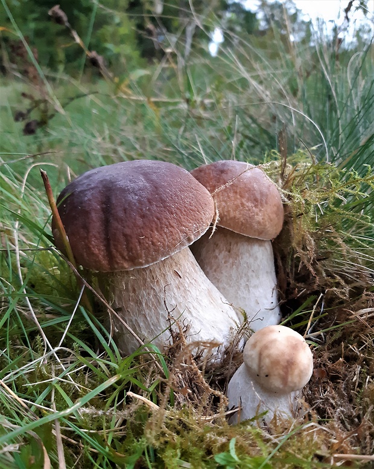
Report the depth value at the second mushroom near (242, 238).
314 millimetres

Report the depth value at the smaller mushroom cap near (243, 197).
297 millimetres

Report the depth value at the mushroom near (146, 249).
252 millimetres

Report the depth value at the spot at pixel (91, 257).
253 millimetres

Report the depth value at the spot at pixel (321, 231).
325 millimetres

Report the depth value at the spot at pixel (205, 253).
324 millimetres

